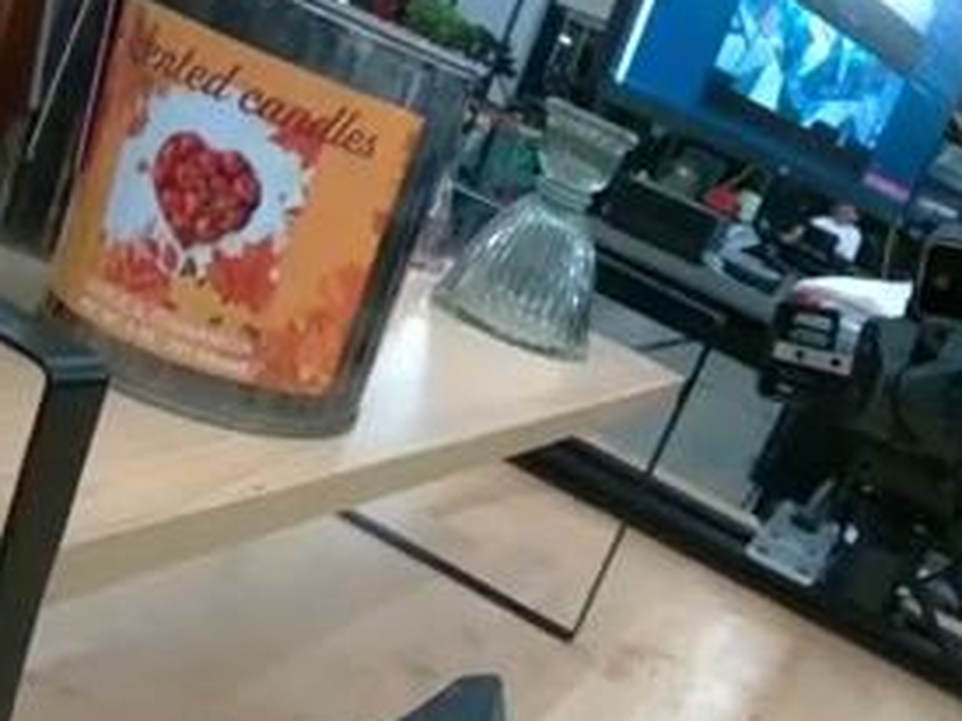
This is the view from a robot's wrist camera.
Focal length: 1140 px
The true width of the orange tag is 61 mm.
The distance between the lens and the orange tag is 227 mm.
